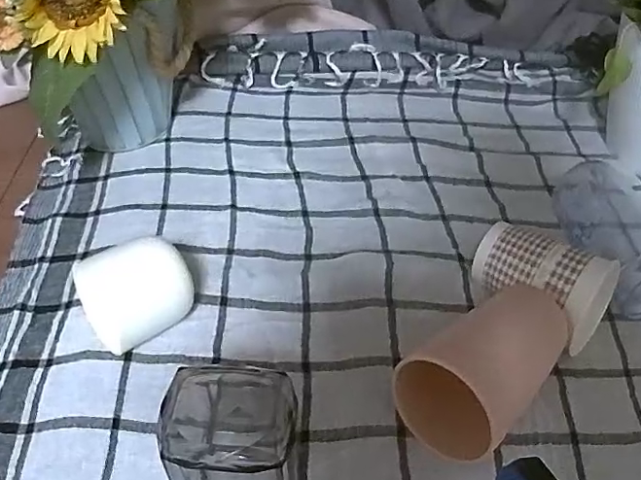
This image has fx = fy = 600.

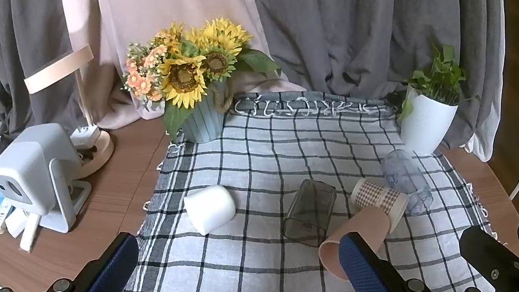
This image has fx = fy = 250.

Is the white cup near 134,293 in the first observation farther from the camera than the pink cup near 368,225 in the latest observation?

yes

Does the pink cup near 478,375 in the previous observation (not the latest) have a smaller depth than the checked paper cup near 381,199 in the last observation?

yes

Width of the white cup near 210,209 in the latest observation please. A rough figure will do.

8 centimeters

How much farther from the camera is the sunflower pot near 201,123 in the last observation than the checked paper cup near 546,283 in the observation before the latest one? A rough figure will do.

18 centimeters

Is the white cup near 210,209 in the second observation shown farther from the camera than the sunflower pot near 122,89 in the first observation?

no

